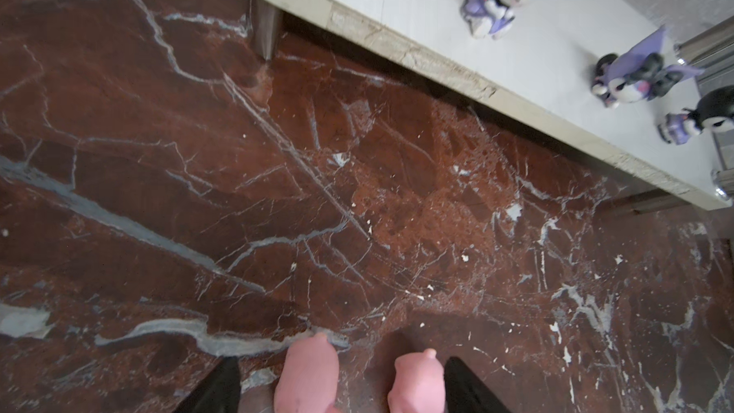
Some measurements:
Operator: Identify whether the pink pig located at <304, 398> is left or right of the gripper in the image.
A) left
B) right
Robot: A
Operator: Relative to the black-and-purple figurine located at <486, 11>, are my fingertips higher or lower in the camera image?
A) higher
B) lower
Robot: B
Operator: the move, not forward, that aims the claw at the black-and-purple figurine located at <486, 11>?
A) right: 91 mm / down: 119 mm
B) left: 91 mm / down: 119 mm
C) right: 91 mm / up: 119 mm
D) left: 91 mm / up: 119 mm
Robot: C
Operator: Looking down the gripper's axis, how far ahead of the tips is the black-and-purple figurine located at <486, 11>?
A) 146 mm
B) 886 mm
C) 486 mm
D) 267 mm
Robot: A
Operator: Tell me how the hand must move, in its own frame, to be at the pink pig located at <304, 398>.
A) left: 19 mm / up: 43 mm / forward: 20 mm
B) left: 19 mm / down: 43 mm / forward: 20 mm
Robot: B
